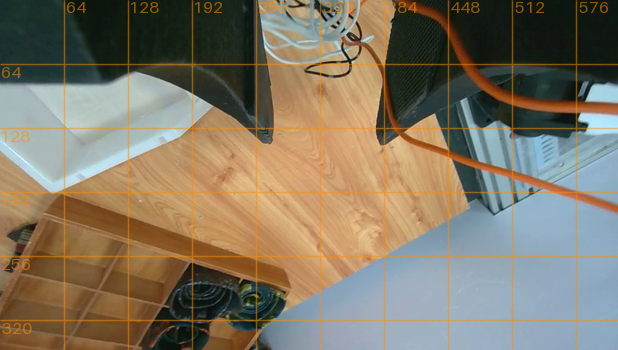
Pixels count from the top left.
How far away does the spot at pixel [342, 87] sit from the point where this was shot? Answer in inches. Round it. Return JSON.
{"estimate_in": 15}
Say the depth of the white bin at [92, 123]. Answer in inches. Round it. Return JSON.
{"estimate_in": 14}
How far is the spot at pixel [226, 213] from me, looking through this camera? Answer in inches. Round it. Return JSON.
{"estimate_in": 18}
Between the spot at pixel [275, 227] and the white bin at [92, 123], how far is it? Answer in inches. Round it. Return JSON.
{"estimate_in": 11}
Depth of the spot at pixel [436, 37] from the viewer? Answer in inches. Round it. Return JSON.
{"estimate_in": 3}
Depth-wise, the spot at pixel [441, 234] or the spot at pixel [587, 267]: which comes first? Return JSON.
{"estimate": "spot at pixel [587, 267]"}
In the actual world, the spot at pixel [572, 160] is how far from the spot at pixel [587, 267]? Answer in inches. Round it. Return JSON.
{"estimate_in": 7}
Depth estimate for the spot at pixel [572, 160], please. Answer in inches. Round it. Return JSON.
{"estimate_in": 21}
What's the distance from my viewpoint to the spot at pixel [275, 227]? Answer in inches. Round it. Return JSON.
{"estimate_in": 19}
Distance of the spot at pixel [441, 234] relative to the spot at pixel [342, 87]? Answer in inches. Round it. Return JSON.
{"estimate_in": 15}
